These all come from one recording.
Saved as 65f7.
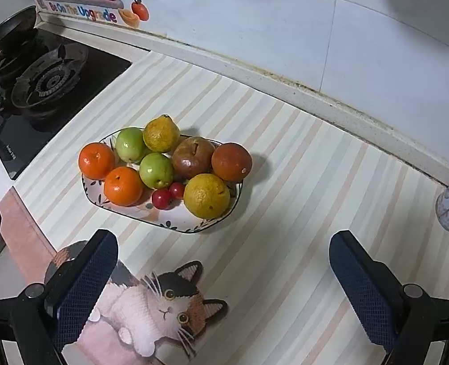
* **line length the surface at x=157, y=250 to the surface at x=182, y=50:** 42.4 cm
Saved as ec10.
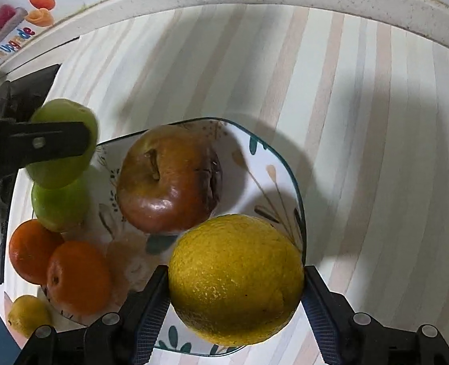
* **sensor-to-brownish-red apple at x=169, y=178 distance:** 12.3 cm
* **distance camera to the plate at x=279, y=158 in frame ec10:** 14.1 cm
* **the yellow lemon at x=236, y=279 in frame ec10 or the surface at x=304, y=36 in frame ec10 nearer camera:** the yellow lemon at x=236, y=279 in frame ec10
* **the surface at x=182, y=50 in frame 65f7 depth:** 55.4 cm
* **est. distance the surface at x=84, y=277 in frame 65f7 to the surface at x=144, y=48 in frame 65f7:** 68.0 cm
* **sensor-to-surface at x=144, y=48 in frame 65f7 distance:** 63.1 cm
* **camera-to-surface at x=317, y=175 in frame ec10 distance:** 16.0 cm
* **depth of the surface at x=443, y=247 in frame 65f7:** 33.8 cm
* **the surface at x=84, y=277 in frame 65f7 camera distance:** 8.7 cm
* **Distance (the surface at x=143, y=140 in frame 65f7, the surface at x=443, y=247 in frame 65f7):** 53.4 cm
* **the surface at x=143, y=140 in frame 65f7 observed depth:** 43.1 cm
